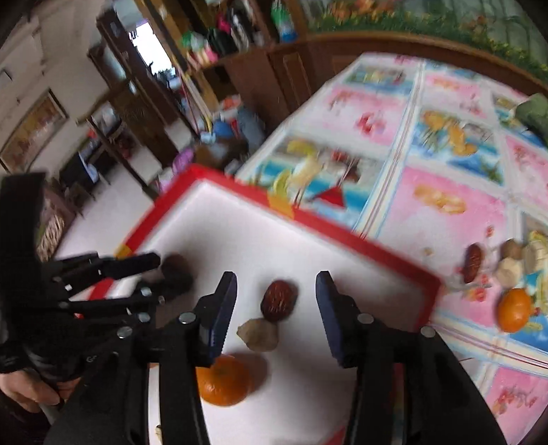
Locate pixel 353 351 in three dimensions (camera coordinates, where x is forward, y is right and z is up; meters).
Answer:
(0.066, 0.029, -0.047)

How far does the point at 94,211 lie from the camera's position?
7.920 feet

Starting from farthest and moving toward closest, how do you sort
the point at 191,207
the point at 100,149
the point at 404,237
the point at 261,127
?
the point at 100,149, the point at 261,127, the point at 191,207, the point at 404,237

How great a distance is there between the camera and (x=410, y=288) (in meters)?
0.116

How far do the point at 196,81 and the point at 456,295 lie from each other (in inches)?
83.40

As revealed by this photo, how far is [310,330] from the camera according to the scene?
12.5 cm

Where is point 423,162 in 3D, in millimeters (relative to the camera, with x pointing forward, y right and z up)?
(181, 154, 62)

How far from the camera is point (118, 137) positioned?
2724 mm

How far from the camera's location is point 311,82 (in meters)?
1.178

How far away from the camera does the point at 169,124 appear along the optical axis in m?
2.999

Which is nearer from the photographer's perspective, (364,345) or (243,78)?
(364,345)

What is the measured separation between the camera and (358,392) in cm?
4.5

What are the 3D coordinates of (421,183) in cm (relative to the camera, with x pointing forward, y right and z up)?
(17.0, 14.0, 3.8)

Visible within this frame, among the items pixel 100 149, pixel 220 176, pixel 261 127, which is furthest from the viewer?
pixel 100 149

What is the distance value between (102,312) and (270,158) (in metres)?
0.221

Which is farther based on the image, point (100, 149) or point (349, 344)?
point (100, 149)

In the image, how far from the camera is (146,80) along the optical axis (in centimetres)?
235.1

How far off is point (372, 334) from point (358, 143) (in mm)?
212

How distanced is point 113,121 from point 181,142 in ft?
5.123

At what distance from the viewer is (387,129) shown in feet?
0.733

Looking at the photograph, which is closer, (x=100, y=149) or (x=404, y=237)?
(x=404, y=237)

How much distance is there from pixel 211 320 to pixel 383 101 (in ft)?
1.121

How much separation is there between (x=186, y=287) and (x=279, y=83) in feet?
4.528
